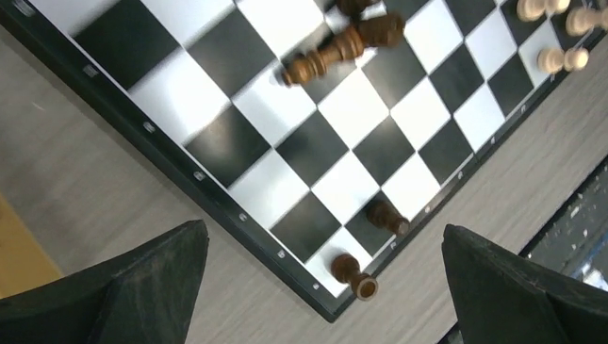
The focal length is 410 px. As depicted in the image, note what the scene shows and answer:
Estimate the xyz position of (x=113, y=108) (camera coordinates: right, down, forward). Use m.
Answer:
(-0.083, -0.028, 0.184)

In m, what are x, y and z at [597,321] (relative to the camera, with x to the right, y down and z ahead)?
(0.046, 0.024, 0.060)

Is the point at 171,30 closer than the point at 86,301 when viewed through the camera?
No

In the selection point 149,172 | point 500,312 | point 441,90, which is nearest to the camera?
point 500,312

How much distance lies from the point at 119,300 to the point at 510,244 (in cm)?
30.5

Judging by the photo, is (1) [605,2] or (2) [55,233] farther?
(1) [605,2]

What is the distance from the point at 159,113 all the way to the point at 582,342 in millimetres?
178

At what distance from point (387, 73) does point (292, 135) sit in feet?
0.212

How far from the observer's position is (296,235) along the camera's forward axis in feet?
0.750

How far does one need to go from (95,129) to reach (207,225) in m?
0.073

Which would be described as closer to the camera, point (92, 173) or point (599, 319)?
point (599, 319)

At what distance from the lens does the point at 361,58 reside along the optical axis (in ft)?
0.719

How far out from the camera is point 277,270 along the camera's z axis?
0.755ft

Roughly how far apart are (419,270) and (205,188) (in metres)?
0.167

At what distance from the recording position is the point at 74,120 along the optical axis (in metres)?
0.196

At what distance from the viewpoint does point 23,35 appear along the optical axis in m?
0.170

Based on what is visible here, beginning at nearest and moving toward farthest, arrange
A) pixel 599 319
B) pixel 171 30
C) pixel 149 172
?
pixel 599 319 < pixel 171 30 < pixel 149 172

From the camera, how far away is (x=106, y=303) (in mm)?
84

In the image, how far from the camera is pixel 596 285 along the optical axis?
14.15 inches

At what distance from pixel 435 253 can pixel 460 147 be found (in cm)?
8.2

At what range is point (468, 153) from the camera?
10.16 inches

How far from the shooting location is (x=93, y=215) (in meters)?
0.207

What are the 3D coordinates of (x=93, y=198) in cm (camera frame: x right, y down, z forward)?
(-10.2, 1.3, 20.5)
